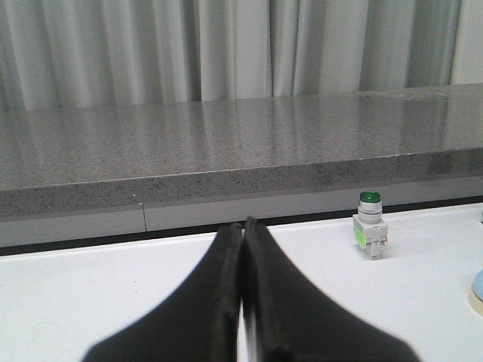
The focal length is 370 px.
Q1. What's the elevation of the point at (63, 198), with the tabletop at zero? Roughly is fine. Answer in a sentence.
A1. Its height is 8 cm.

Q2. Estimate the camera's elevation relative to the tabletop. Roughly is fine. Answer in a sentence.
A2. The camera is at 27 cm.

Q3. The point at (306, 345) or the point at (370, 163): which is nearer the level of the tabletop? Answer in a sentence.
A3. It's the point at (370, 163).

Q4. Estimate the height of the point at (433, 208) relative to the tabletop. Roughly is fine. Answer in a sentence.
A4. It's 0 cm up.

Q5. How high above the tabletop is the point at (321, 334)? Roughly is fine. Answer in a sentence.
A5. Its height is 23 cm.

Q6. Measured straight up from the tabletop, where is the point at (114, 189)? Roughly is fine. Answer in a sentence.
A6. Its height is 8 cm.

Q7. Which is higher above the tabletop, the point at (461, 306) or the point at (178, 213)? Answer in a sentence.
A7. The point at (178, 213) is higher.

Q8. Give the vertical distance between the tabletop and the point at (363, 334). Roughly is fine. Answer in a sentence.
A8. It's 22 cm up.

